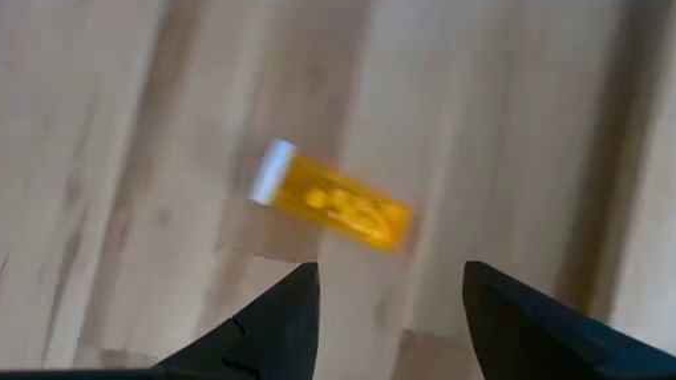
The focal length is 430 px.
The range from the camera to the surface at (324, 149) is 19.3 cm.
From the viewpoint of this photo, the surface at (622, 114) is 21.0 cm away.
The surface at (361, 330) has a depth from the camera of 19.1 cm.
